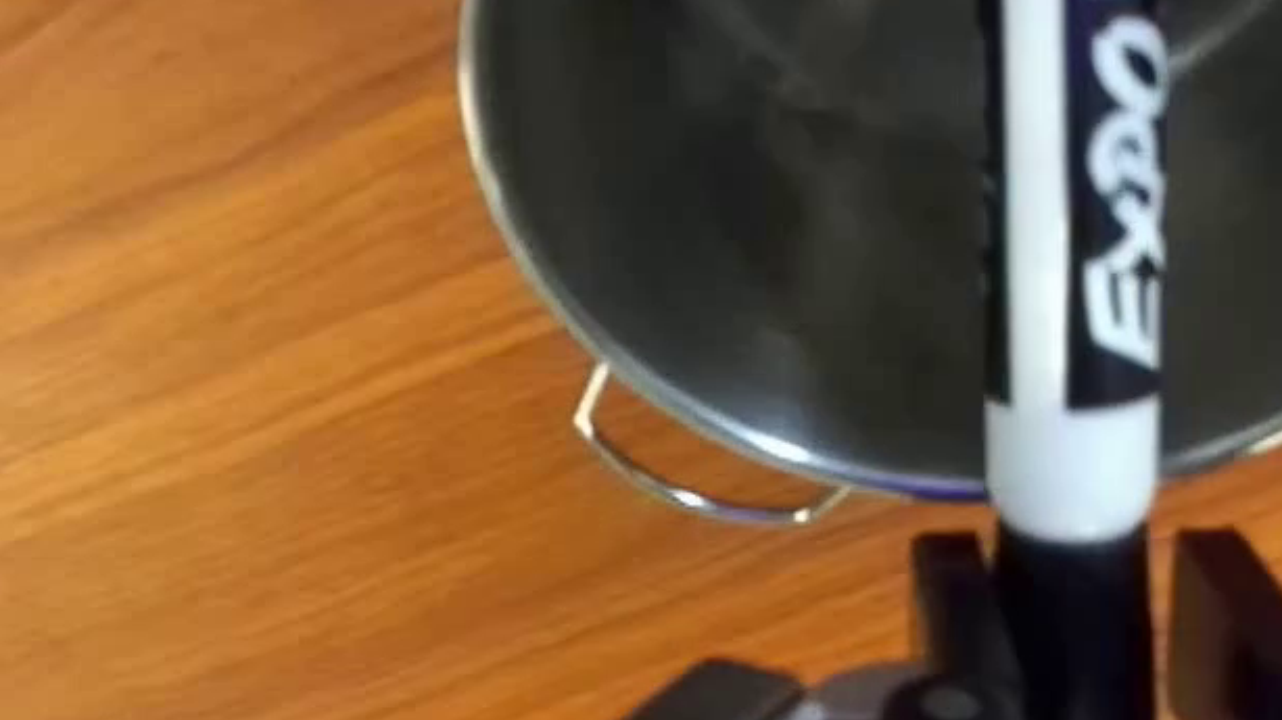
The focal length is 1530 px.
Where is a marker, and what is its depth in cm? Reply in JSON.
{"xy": [1080, 207], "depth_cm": 13.2}
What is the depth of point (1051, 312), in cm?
13.6
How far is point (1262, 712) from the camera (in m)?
0.14
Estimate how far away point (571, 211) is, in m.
0.16
